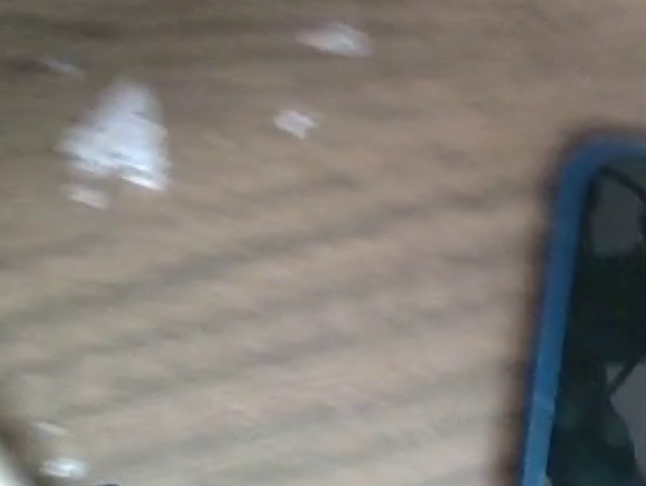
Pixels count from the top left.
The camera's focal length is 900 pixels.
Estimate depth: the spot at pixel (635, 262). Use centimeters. Approximately 18.4cm.
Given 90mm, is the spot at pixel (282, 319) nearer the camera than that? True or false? false
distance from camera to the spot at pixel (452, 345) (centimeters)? Close to 18.5cm.
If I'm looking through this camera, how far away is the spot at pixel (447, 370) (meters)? It's roughly 0.186m from the lens.
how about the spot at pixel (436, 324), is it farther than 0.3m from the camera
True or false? false
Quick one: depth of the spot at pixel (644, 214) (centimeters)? The spot at pixel (644, 214) sits about 18.3cm away.
